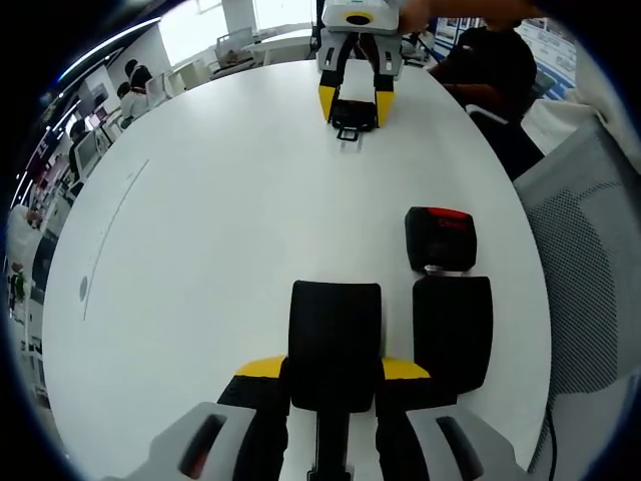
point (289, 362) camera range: 4 in
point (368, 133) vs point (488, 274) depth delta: 3 in
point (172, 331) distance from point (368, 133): 11 in
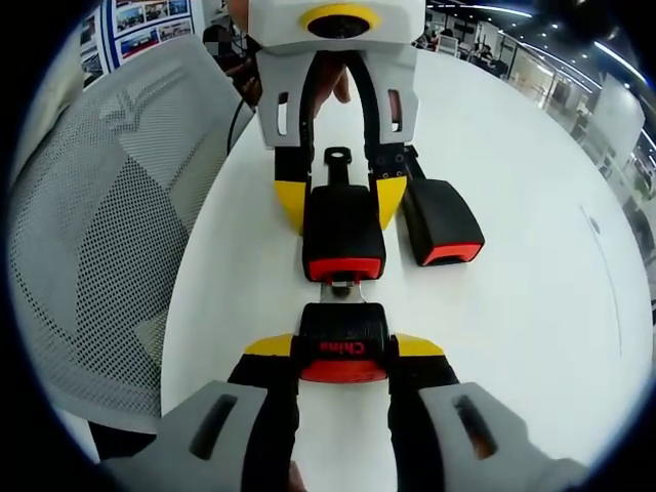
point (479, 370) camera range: 4 in
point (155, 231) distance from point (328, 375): 8 in
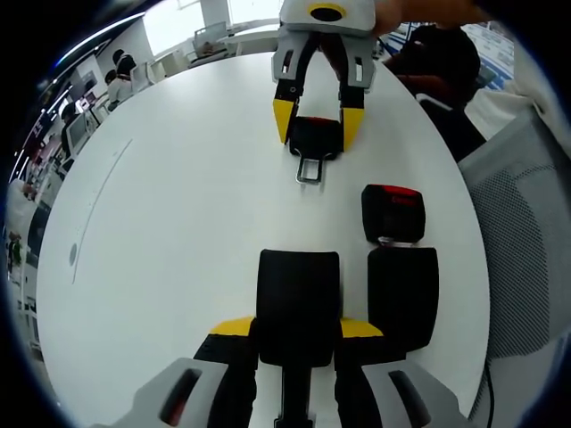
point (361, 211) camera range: 6 in
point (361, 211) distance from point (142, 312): 9 in
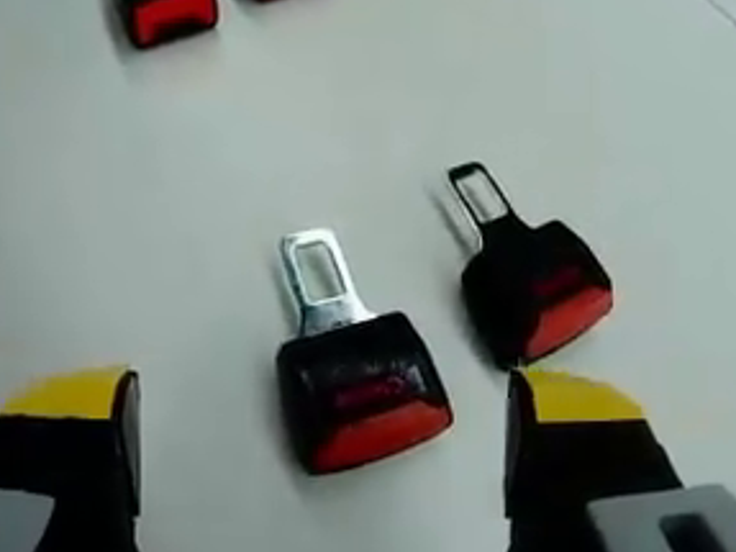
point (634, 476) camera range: 3 in
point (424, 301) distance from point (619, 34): 11 in
